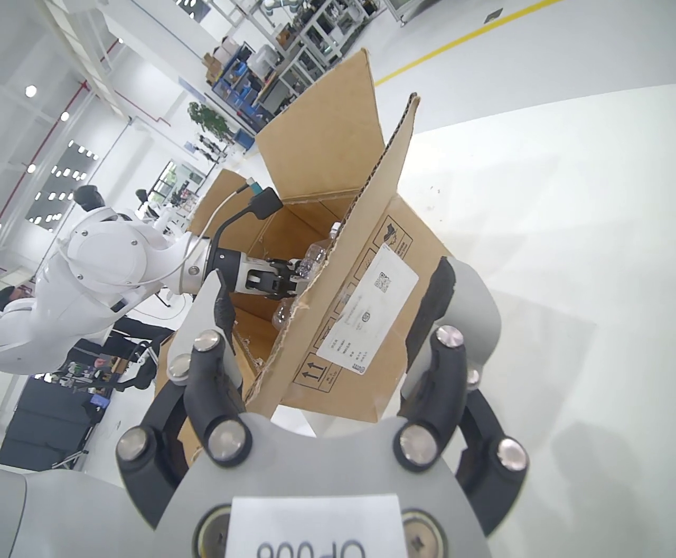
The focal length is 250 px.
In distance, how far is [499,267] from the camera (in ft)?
0.963

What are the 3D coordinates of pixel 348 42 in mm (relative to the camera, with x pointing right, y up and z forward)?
(277, 3793, 3999)

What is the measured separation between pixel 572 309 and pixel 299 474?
295mm

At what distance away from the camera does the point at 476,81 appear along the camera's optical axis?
4.925 ft

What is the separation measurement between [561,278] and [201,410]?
1.068 ft

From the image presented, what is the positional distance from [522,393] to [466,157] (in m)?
0.363

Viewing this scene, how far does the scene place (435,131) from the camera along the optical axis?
50.7cm

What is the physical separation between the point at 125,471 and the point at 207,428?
24 mm

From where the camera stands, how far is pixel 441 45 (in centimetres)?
200.9

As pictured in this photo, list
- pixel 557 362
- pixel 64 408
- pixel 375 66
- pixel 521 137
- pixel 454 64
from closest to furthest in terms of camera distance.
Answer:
pixel 557 362 → pixel 521 137 → pixel 454 64 → pixel 375 66 → pixel 64 408

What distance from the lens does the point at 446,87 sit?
1.687 m

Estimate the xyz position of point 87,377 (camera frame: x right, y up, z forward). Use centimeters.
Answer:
(-388.1, -170.2, 374.2)

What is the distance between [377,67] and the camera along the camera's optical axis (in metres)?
2.776

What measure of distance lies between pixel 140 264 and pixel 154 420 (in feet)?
0.881

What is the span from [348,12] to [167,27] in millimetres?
3085

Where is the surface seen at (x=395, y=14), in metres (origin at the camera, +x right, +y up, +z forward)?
(0.727, 2.917, 2.660)

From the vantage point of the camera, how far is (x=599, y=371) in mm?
192

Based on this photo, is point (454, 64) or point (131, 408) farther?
point (131, 408)

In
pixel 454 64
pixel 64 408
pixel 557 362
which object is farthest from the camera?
pixel 64 408

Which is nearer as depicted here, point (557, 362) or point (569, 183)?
point (557, 362)

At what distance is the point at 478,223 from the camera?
0.340 meters

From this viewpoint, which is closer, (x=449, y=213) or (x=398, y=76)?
(x=449, y=213)

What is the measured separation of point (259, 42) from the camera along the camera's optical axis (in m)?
4.382
